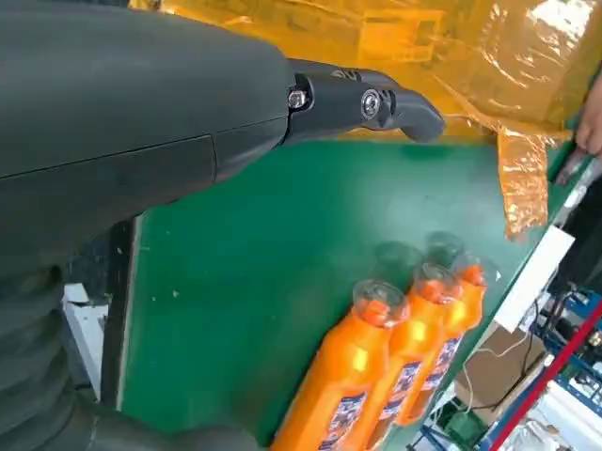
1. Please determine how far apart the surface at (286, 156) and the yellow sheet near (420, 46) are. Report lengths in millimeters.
About 131 mm.
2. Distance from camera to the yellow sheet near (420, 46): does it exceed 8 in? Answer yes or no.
Yes.
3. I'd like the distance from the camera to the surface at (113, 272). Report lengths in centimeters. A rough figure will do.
About 27 cm.
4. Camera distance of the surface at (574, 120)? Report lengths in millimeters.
About 552 mm.
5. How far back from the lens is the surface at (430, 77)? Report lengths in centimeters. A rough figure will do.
About 32 cm.
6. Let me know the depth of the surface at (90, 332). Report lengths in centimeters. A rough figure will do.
About 96 cm.
